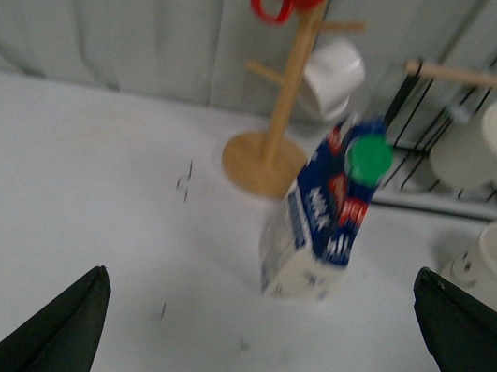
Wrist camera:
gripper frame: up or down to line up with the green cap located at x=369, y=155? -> down
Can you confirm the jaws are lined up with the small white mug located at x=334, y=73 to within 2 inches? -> nope
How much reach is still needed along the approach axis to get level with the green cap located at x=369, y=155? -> 6.3 inches
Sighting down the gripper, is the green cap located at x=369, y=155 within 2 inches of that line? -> nope
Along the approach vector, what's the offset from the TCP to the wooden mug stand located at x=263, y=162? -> 15.2 inches
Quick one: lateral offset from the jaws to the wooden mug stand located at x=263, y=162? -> 2.0 inches to the right
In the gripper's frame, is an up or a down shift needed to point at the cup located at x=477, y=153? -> down
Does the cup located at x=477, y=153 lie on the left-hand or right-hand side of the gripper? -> right
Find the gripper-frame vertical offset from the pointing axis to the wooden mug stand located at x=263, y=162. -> 5.9 inches down
